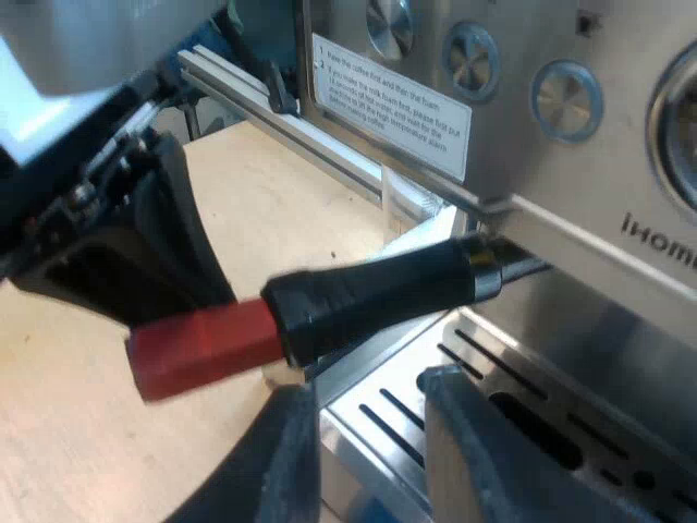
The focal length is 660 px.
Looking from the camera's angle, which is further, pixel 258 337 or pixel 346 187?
pixel 346 187

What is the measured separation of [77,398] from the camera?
17.22 inches

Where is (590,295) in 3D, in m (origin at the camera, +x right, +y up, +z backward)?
(0.116, -0.011, -0.334)

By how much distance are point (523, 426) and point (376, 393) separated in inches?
3.15

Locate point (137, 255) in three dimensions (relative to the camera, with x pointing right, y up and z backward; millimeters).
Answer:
(-69, 6, -208)

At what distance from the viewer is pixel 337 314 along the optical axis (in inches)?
9.48

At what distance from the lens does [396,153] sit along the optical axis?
0.222 meters

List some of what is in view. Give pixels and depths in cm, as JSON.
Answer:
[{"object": "slotted steel drip tray", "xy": [399, 382], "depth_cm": 37.4}, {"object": "steel espresso machine", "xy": [543, 185], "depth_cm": 18.2}]

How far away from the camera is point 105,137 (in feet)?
0.644

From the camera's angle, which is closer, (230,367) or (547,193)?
(547,193)

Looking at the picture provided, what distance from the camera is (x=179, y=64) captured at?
76.3cm

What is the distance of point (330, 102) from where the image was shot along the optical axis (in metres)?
0.235

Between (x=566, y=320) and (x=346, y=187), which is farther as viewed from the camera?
(x=346, y=187)

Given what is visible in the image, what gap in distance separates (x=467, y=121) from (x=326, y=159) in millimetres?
436

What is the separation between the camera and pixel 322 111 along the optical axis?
0.241 metres

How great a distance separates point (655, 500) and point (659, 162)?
22.9 centimetres

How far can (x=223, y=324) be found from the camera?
233mm

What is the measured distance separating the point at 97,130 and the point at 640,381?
277mm
